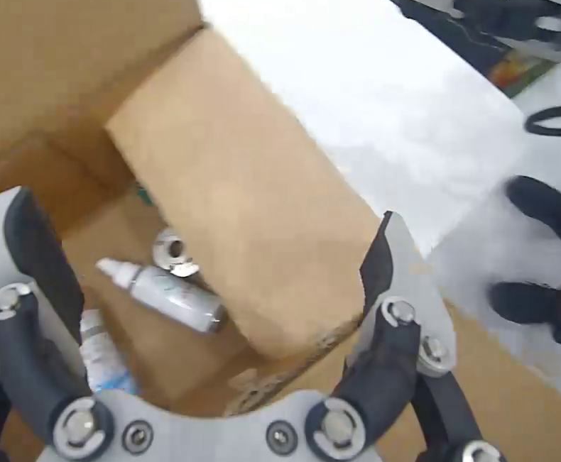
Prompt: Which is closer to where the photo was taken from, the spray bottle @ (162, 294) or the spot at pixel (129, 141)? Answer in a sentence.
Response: The spot at pixel (129, 141) is nearer.

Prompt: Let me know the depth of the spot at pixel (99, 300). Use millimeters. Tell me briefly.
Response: 340 millimeters from the camera.

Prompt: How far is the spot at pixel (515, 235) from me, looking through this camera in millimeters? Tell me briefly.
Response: Estimated at 1118 millimeters.

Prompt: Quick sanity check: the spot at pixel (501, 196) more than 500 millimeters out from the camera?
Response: yes

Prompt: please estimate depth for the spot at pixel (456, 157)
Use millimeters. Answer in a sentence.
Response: It's 426 millimeters away.

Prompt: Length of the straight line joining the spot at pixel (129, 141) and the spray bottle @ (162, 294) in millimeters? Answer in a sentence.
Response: I get 152 millimeters.

